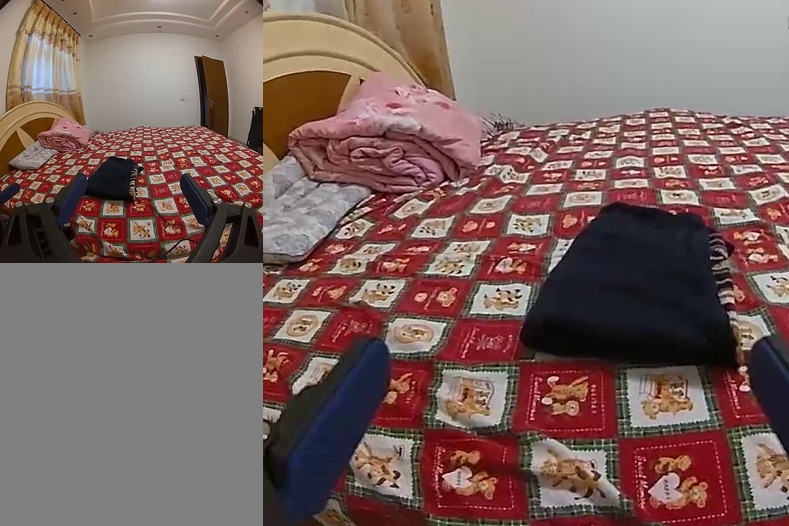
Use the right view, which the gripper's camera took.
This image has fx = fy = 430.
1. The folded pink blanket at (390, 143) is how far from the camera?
99.8 cm or so.
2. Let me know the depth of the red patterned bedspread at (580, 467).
I'd say 30.2 cm.
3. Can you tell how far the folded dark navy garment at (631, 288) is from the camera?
45.1 cm.
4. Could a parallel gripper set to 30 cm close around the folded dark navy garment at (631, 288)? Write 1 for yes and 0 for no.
1
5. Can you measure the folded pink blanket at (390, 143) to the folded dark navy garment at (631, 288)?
I'd say 78.8 cm.
